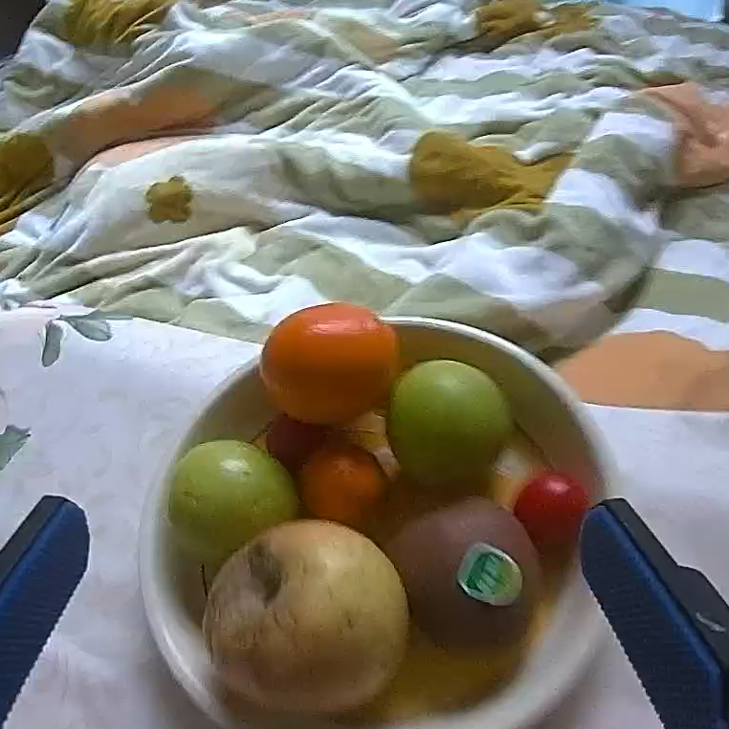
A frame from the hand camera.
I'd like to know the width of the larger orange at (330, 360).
57mm
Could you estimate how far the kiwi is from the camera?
184mm
